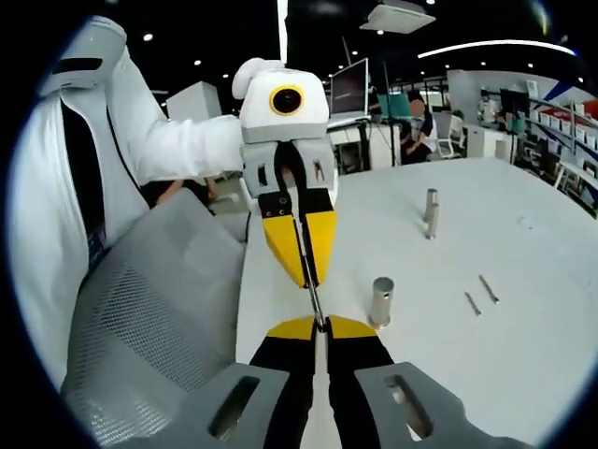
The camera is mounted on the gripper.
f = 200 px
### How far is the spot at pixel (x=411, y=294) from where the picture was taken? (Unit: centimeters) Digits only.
21.7

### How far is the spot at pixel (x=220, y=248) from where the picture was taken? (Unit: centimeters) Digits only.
32.2

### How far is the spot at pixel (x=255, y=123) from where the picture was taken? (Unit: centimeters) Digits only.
14.3

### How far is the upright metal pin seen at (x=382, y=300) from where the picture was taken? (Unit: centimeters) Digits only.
16.4

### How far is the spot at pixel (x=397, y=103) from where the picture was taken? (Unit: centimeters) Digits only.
144.1

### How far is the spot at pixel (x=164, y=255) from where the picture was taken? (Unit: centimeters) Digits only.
21.5

